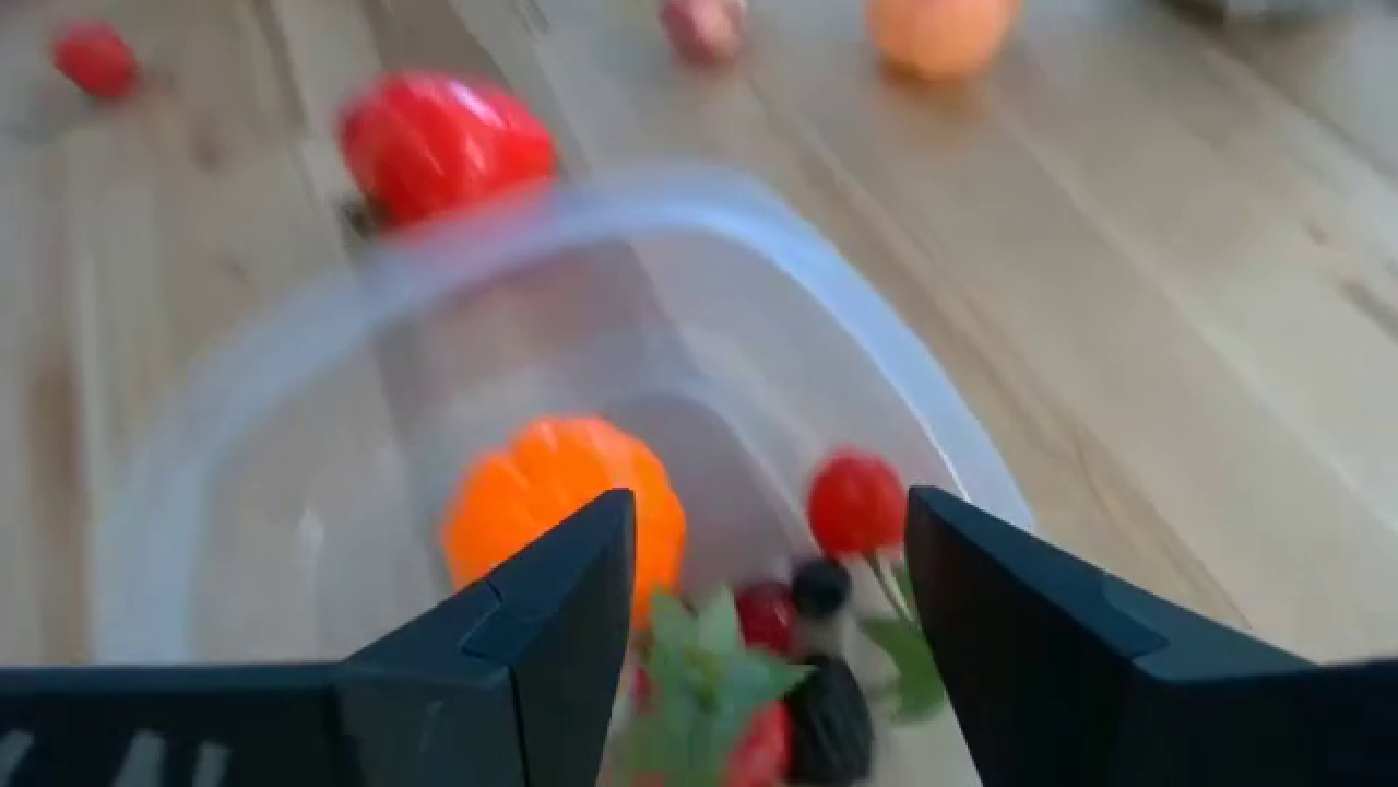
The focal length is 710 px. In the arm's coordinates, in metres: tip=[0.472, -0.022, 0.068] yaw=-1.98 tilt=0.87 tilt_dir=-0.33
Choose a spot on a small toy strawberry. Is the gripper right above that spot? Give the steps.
Small toy strawberry: pixel (95, 57)
Spot straight below the gripper: (783, 599)
Error right in the picture ~ -0.256 m
Error up in the picture ~ 0.208 m
Picture right, in the arm's axes = (cos(yaw), sin(yaw)) = (cos(-1.98), sin(-1.98)) = (-0.398, -0.917)
Picture up, in the arm's axes = (-sin(yaw), cos(yaw)) = (0.917, -0.398)
Move = error right * picture right + error up * picture up = -0.256 * (-0.398, -0.917) + 0.208 * (0.917, -0.398) = (0.293, 0.152) m
New position = tip + move = (0.472, -0.022) + (0.293, 0.152) = (0.765, 0.130) m
Distance to move = sqrt(0.293**2 + 0.152**2) = 0.330 m
Lined up (within 0.02 m)? 0.330 >= 0.02, so no
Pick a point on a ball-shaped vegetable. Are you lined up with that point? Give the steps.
Ball-shaped vegetable: pixel (940, 36)
Spot straight below the gripper: (783, 599)
Error right in the picture ~ 0.061 m
Error up in the picture ~ 0.189 m
Picture right, in the arm's axes = (cos(yaw), sin(yaw)) = (cos(-1.98), sin(-1.98)) = (-0.398, -0.917)
Picture up, in the arm's axes = (-sin(yaw), cos(yaw)) = (0.917, -0.398)
Move = error right * picture right + error up * picture up = 0.061 * (-0.398, -0.917) + 0.189 * (0.917, -0.398) = (0.149, -0.131) m
New position = tip + move = (0.472, -0.022) + (0.149, -0.131) = (0.621, -0.153) m
Distance to move = sqrt(0.149**2 + (-0.131)**2) = 0.198 m
Lined up (within 0.02 m)? 0.198 >= 0.02, so no
